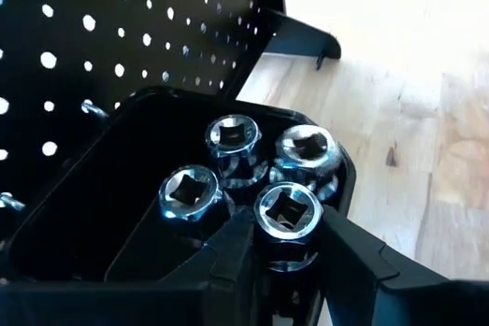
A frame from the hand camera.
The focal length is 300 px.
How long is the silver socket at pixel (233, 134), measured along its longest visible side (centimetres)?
3.1
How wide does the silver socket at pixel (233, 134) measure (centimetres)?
1.9
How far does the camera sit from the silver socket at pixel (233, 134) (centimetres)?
12.4
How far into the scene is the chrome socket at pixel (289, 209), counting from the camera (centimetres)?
10.2
